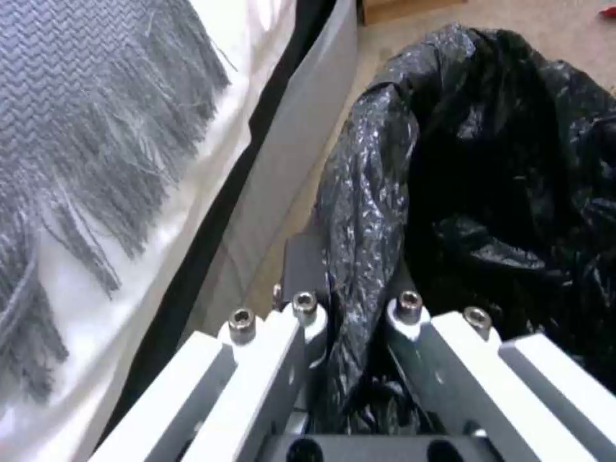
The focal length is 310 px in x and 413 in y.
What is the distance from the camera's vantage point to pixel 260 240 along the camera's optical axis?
706 millimetres

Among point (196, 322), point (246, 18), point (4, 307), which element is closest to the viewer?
point (4, 307)

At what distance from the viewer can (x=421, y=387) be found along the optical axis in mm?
90

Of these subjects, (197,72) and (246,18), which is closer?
(197,72)

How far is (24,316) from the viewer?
8.10 inches

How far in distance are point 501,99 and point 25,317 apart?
0.305 meters

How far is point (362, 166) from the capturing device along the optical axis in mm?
114

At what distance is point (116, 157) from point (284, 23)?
1.432 ft

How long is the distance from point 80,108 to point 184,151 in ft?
0.368

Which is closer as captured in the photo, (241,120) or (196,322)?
(241,120)

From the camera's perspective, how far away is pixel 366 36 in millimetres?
1274

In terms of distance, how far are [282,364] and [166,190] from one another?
28.9 centimetres

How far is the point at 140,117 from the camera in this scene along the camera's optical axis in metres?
0.287

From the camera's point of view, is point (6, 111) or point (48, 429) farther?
point (48, 429)

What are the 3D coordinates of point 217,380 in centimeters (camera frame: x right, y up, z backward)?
(-2.3, -2.9, -7.9)

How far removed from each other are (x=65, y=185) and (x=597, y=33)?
1244 mm

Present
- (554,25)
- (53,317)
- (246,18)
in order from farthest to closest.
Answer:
(554,25)
(246,18)
(53,317)

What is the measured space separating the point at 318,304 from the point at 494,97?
0.125 metres

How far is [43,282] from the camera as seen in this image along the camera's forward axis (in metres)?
0.216

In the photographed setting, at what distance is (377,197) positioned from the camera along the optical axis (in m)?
0.109

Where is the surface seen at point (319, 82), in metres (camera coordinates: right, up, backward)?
(0.031, 0.306, -0.860)

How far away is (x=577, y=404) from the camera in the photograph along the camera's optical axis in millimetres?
63

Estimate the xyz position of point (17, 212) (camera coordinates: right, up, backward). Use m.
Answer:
(-0.190, 0.009, -0.201)
